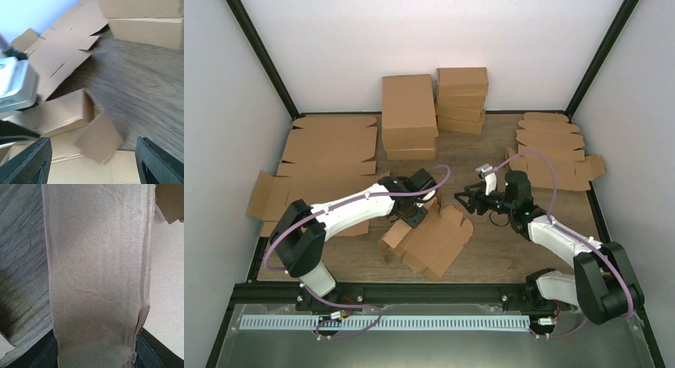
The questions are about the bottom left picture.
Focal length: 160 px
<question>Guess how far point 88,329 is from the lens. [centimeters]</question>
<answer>From the viewpoint of this photo, point 88,329 is 7.6 cm away.</answer>
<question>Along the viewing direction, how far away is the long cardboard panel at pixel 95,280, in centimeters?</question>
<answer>The long cardboard panel at pixel 95,280 lies at roughly 7.1 cm from the camera.</answer>
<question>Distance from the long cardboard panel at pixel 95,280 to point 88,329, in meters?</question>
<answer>Point 88,329 and the long cardboard panel at pixel 95,280 sit about 0.025 m from each other.</answer>
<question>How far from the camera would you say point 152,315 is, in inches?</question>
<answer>The z-distance from the camera to point 152,315 is 6.3 in.</answer>
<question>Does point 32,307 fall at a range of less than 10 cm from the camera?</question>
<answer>no</answer>
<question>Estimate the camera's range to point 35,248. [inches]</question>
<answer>The z-distance from the camera to point 35,248 is 6.4 in.</answer>
